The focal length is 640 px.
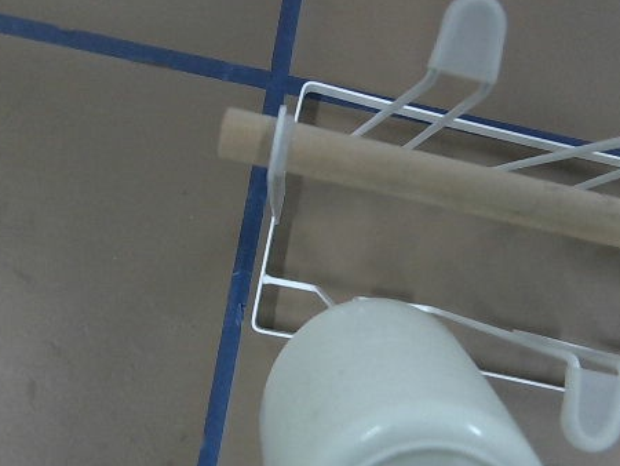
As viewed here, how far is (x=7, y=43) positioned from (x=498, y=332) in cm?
29.0

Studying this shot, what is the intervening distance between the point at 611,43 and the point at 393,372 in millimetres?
277

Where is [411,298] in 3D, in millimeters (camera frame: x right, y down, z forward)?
(54, 35, 335)

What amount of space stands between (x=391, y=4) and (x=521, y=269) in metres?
0.156

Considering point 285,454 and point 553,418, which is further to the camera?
point 553,418

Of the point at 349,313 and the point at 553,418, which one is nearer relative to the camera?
the point at 349,313

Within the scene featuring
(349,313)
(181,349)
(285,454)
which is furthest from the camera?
(181,349)

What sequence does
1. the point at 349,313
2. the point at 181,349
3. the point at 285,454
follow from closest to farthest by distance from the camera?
the point at 285,454, the point at 349,313, the point at 181,349

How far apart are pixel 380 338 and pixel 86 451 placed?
0.733 ft

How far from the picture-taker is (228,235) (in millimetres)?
334

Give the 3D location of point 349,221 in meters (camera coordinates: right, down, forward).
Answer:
(0.021, -0.006, 0.336)

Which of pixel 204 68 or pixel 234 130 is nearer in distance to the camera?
pixel 234 130

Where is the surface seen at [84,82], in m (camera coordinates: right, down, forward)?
(-0.113, -0.075, 0.335)

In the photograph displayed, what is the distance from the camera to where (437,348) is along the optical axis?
16.8cm

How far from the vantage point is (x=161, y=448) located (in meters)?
0.329

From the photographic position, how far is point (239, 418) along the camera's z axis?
33.1cm

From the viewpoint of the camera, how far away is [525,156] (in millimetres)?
341

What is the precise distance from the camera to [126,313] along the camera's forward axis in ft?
1.087

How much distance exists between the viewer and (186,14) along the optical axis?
0.339 metres

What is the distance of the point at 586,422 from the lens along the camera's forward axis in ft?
0.598

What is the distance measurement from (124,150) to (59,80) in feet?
0.153

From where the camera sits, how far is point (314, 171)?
16.8cm

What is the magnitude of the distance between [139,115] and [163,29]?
45 millimetres
